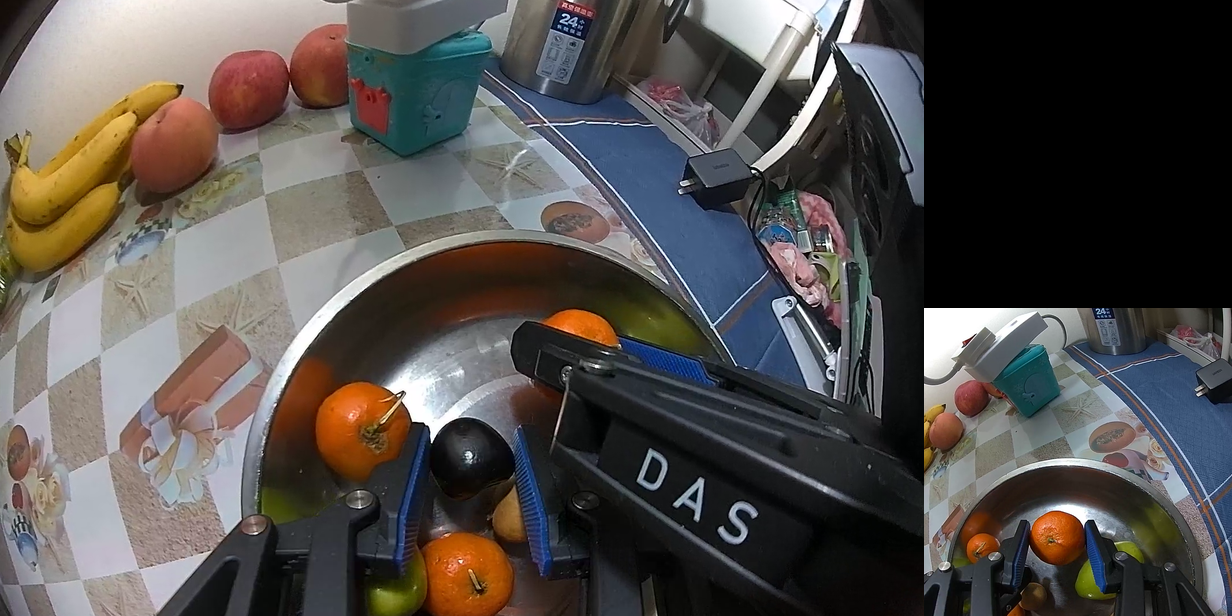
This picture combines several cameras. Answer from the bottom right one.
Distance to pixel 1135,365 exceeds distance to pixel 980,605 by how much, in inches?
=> About 8.3 inches further away.
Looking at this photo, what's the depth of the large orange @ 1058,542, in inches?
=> Around 3.8 inches.
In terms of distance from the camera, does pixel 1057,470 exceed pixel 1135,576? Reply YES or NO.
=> YES
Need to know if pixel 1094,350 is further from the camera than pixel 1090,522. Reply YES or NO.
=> YES
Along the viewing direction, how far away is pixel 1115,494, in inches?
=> About 5.2 inches from the camera.
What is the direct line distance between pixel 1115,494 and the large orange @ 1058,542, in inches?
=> 2.4 inches
